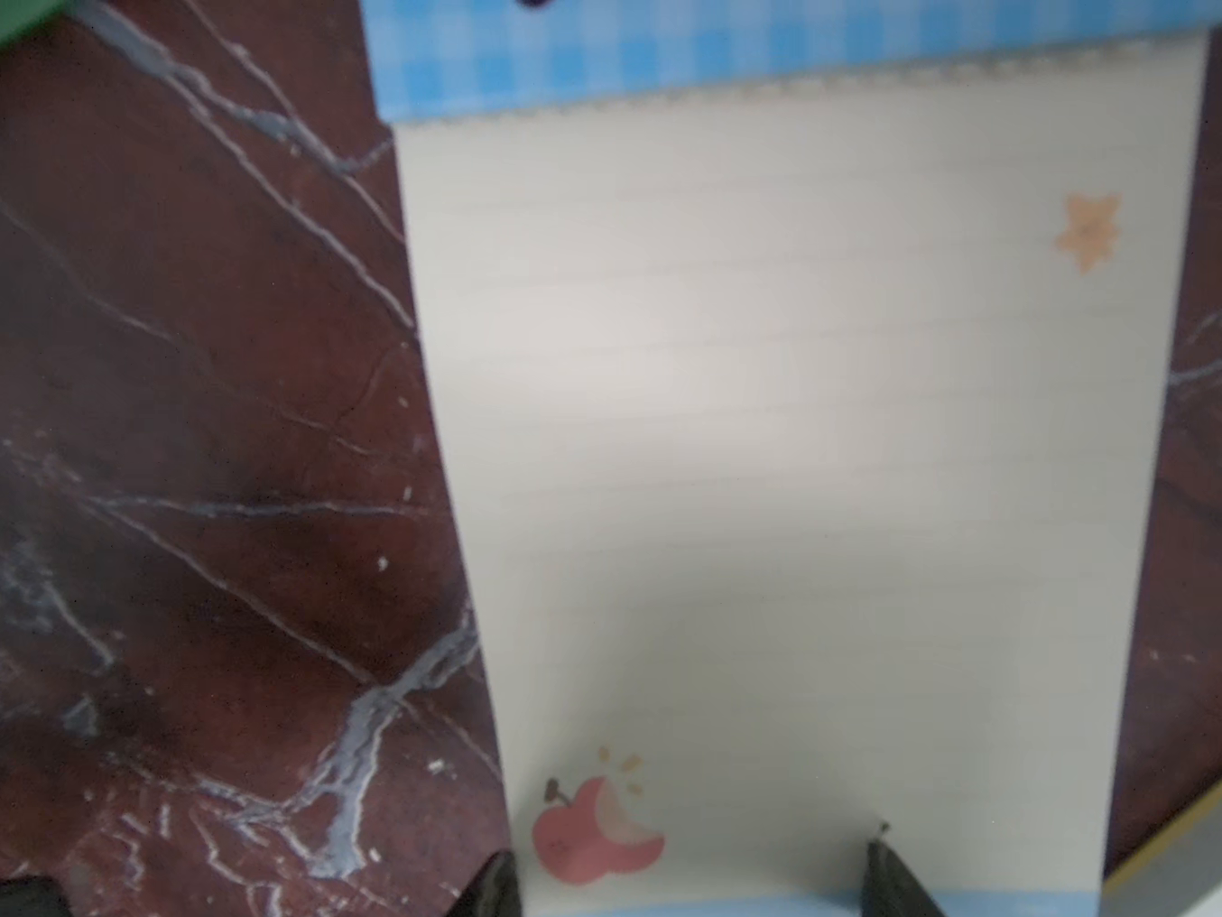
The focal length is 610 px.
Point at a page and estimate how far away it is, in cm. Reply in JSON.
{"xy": [795, 325], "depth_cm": 7.5}
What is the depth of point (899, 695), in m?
0.09
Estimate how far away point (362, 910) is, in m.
0.12
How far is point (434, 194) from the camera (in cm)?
7.5
